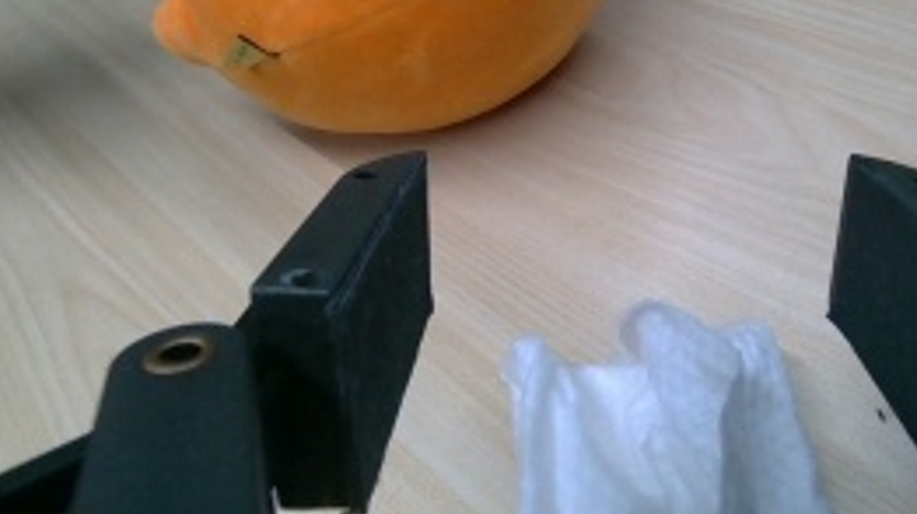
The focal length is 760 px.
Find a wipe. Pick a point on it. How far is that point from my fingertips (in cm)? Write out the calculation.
Where the fingertips would meet: pixel (619, 194), depth ≈ 11.2 cm
Wipe: pixel (666, 456), depth ≈ 13.8 cm
Ahead = object depth - fingertip depth = 13.8 - 11.2 = 2.6 cm
Right of the fingertips ≈ 1.1 cm
Down from the fingertips ≈ 4.9 cm
Total distance = √(ahead² + right² + down²) = √(2.6² + 1.1² + 4.9²) = 5.7 cm
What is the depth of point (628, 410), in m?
0.146
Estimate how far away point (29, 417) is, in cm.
20.7
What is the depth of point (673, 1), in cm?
28.9
